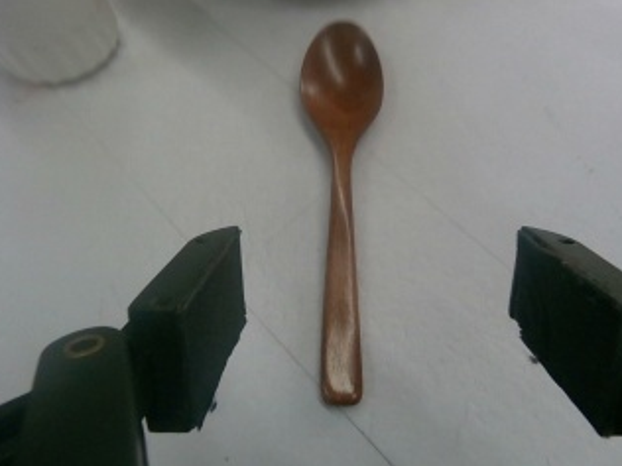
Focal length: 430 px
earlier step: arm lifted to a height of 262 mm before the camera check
So is the wooden spoon at (341, 207) further from the camera than 0.5m, would you say? True or false?
False.
How far off is pixel (211, 417) from whoever took this picture?
0.167m.
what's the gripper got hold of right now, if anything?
nothing, it's open and empty
distance from camera to pixel (306, 36)?
0.242m.
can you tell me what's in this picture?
a brown wooden spoon lies on a pale surface between two dark gripper fingers, with part of a whitish ribbed object at the top left.
Please estimate how far the wooden spoon at (341, 207) lies from pixel (306, 36).
0.112m.
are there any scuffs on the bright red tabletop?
the tabletop is white, not red
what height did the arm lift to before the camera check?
262 mm
